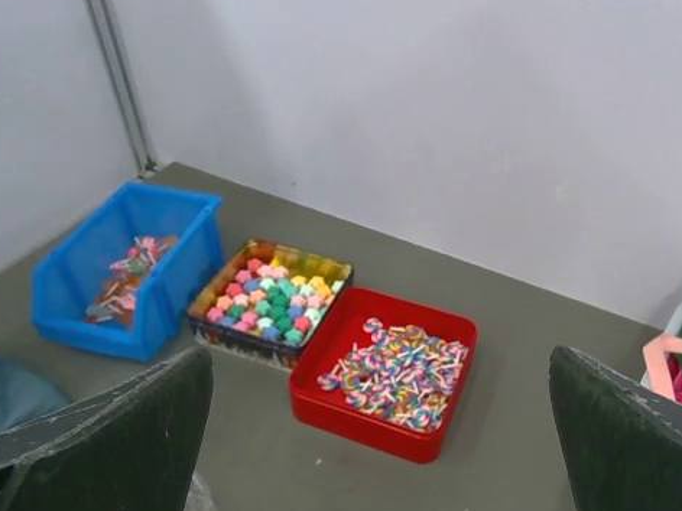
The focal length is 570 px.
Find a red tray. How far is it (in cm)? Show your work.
Location: (318, 407)
Opposite edges: (309, 343), (460, 397)
Size in the image = √((460 − 309)² + (397 − 343)²) = 160 px
True size ≈ 19.5 cm
Depth = focal length × true size / size in the image = 570 × 19.5 / 160 = 69.5 cm
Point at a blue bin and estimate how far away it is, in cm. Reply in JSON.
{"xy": [71, 276], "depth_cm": 73.9}
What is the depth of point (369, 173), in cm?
87.7
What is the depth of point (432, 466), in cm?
63.2
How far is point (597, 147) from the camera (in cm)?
68.2
